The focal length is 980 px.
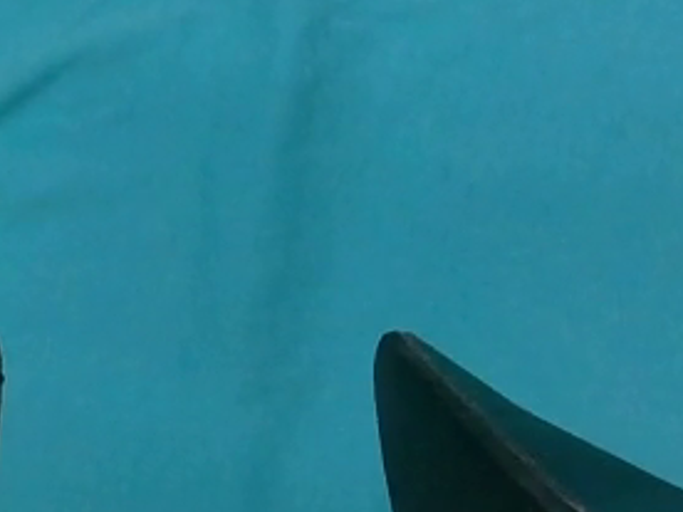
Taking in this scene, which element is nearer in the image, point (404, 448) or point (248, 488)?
point (404, 448)

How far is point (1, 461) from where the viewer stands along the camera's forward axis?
0.299 metres

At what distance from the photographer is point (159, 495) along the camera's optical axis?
29.8cm

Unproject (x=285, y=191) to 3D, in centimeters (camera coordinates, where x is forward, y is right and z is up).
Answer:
(30.7, -1.8, 2.0)

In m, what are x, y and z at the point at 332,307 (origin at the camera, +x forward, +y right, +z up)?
(0.303, -0.004, -0.016)

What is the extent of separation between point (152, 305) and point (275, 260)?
0.042 metres

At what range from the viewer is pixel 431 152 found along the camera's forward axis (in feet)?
1.009

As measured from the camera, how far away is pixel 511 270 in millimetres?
303

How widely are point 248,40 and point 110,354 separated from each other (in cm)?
11.0

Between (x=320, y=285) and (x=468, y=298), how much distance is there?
0.146 ft

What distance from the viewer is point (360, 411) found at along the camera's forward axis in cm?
30.0

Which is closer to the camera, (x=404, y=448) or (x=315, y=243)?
(x=404, y=448)

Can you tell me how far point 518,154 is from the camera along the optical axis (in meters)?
0.307

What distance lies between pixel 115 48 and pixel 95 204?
0.052 m

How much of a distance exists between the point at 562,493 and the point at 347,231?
217 millimetres

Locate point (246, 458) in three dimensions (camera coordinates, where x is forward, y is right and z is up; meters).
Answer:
(0.298, -0.030, -0.062)

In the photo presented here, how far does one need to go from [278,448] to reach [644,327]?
0.114 m

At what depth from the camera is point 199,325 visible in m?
0.303

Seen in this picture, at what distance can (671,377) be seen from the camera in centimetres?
29.9

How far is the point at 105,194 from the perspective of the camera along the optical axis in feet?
1.010
